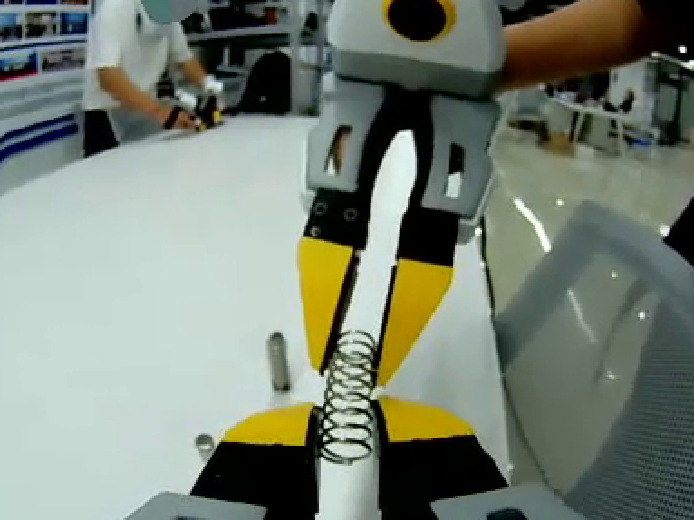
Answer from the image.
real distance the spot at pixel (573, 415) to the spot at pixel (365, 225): 244 mm
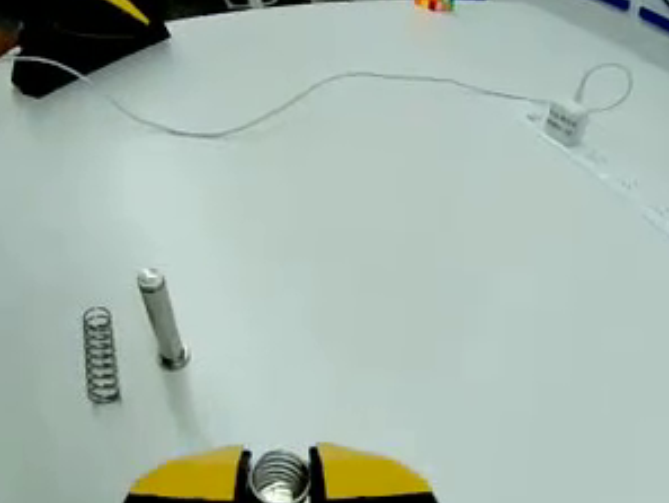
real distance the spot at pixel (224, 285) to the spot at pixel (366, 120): 231 mm
